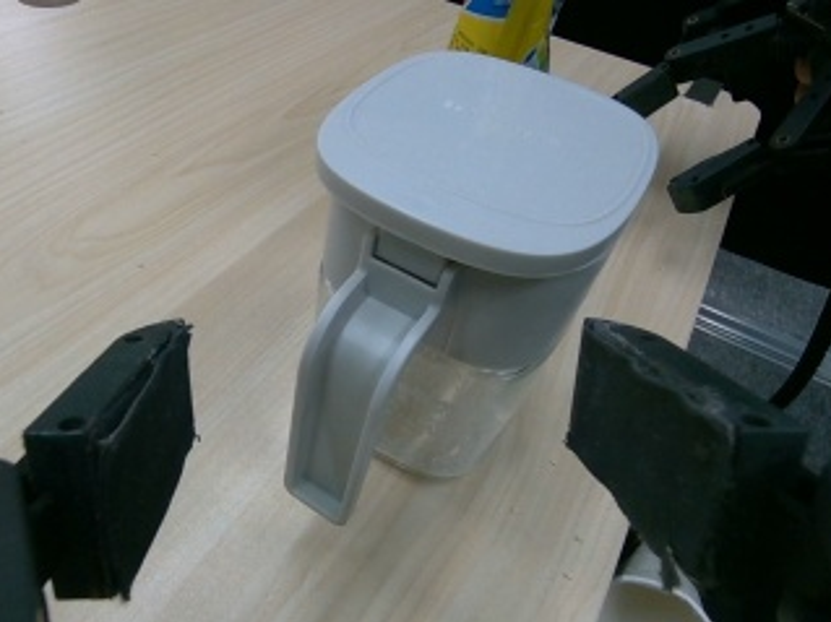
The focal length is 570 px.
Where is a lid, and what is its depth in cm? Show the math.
Location: (493, 162)
Edges: (340, 107), (628, 214)
Span in pixels = sqrt((628 - 340)^2 + (214 - 107)^2) = 307 px
True span ≈ 7.3 cm
Distance from the camera = focal length * true span / span in pixels = 570 * 7.3 / 307 = 13.6 cm
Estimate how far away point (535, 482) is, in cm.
20.4
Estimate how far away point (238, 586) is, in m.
0.17
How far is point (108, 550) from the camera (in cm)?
7.0
